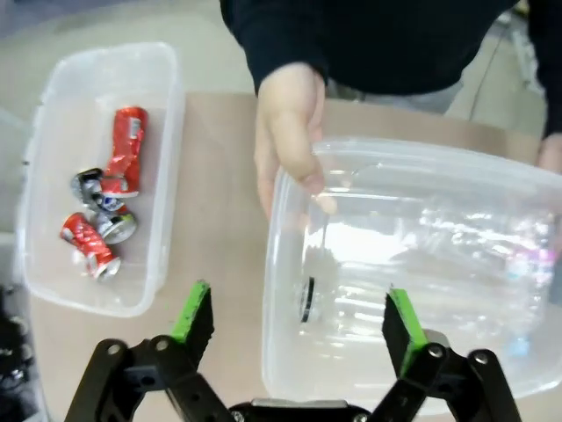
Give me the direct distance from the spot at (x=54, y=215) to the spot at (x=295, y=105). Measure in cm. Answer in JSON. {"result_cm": 44.6}
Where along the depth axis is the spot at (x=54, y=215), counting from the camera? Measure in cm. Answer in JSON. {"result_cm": 42.8}
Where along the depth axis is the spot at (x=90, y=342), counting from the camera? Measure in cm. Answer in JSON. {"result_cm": 41.3}
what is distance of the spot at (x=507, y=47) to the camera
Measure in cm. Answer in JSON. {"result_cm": 129.9}
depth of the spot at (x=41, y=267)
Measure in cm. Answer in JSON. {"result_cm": 40.2}
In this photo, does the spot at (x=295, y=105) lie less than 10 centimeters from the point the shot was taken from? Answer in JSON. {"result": false}
